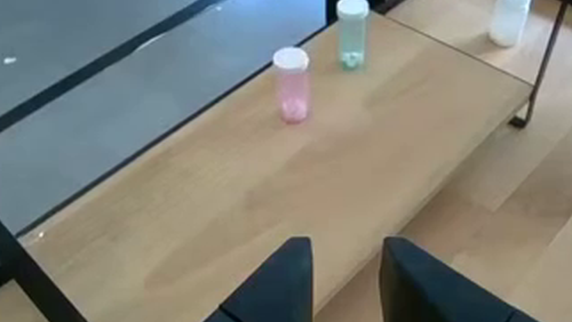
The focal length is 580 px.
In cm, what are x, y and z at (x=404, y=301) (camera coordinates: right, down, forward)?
(1.8, 2.1, 8.6)

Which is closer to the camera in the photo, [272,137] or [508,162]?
[272,137]

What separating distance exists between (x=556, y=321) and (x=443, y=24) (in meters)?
0.362

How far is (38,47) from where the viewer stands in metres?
2.193

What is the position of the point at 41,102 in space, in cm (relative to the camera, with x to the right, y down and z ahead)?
(-83.3, -19.9, 196.5)

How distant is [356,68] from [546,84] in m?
0.201

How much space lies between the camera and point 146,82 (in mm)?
2006

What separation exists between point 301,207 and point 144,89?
1.646 meters

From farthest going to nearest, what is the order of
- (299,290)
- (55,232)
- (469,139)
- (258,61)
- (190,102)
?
1. (258,61)
2. (190,102)
3. (469,139)
4. (55,232)
5. (299,290)

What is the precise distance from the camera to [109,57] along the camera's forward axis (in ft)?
6.958

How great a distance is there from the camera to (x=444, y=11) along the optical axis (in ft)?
2.179

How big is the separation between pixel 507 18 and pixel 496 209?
0.757 feet

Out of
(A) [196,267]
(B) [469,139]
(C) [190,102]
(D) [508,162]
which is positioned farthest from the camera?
(C) [190,102]

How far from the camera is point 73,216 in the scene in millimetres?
436

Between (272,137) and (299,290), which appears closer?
(299,290)

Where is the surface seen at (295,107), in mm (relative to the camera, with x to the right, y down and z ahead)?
(8, -44, 477)

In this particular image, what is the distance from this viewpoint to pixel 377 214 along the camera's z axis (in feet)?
1.378

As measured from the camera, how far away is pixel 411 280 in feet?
0.277

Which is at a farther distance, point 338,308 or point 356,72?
point 356,72

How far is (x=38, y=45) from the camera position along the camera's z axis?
2202mm

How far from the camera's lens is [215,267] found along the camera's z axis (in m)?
0.398

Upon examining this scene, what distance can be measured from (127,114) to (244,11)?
0.680 m

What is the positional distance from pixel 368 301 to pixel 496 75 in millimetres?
238
